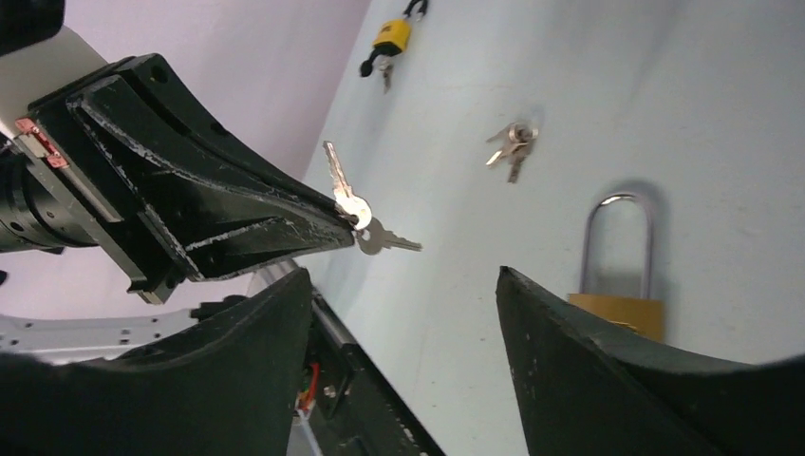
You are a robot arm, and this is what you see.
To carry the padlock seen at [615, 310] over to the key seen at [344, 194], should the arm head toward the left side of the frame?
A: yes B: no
A
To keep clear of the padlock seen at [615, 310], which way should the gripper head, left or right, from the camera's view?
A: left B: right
A
